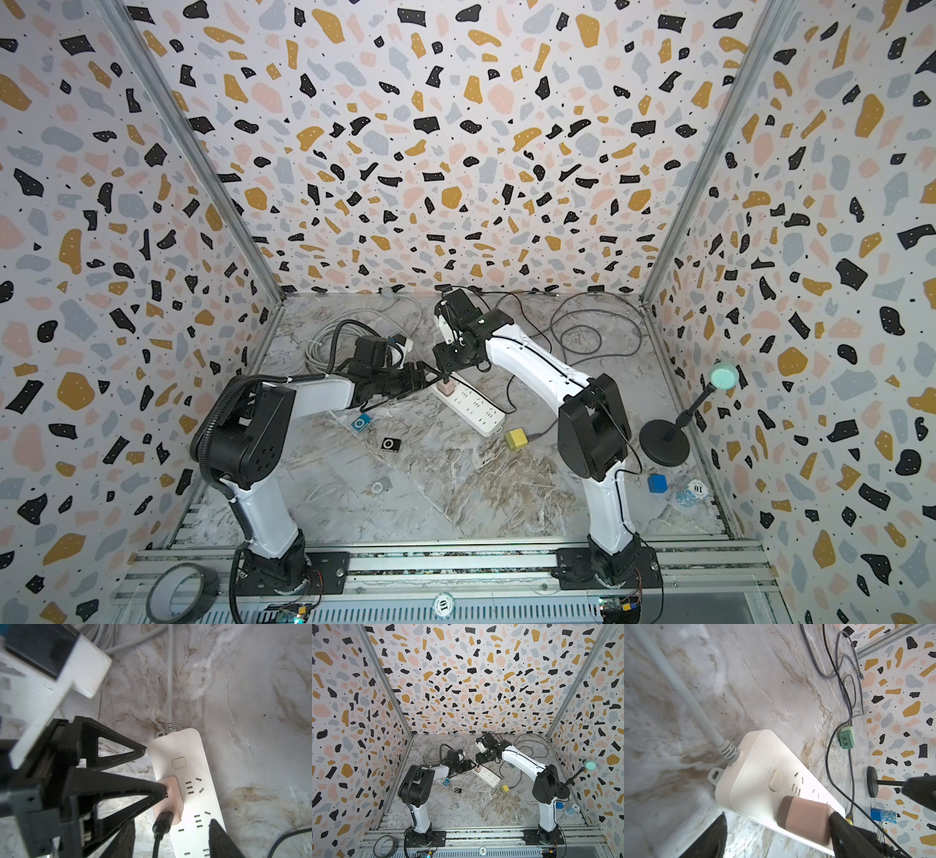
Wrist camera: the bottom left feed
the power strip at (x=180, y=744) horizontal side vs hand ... right
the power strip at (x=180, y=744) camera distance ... 18.6 centimetres
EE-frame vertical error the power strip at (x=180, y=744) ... up: 0.8 centimetres
